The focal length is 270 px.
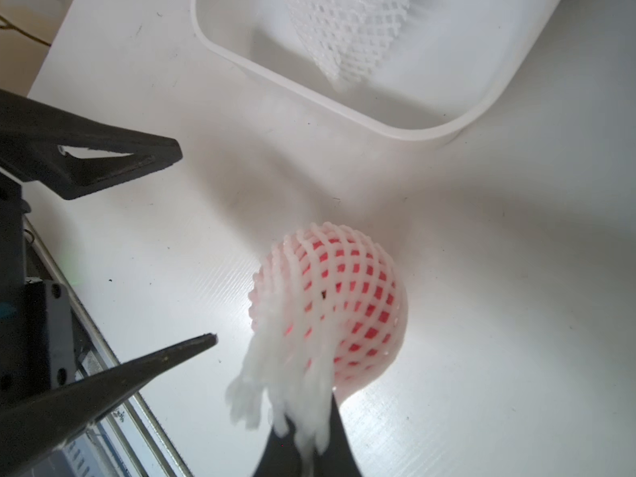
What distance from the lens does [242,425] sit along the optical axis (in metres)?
0.25

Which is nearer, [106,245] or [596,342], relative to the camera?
[596,342]

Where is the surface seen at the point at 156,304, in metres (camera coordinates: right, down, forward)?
(-0.175, 0.066, 0.284)

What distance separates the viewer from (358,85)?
228 mm

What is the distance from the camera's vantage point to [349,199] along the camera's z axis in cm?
22.8

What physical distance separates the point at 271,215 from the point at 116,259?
0.21 m

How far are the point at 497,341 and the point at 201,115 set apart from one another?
1.051 feet

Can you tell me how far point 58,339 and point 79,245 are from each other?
10.72 inches

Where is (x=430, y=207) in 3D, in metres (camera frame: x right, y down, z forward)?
(0.086, -0.023, 0.212)

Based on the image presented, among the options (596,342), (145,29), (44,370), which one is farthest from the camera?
(145,29)

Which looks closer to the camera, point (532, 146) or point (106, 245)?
point (532, 146)

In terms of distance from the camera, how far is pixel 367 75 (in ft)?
0.74

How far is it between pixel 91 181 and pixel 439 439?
28.0 cm

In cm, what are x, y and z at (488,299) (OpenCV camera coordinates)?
(12.1, 4.1, 20.0)

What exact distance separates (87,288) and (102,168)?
0.25 m

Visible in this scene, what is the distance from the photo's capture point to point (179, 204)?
280mm

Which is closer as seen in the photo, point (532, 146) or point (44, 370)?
point (44, 370)

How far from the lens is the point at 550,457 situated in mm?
188

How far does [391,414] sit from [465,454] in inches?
2.07

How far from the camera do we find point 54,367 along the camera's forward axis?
0.371ft

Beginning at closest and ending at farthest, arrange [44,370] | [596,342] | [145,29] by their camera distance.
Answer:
1. [44,370]
2. [596,342]
3. [145,29]

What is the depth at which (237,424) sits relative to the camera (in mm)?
253

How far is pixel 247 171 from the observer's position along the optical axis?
0.843 ft
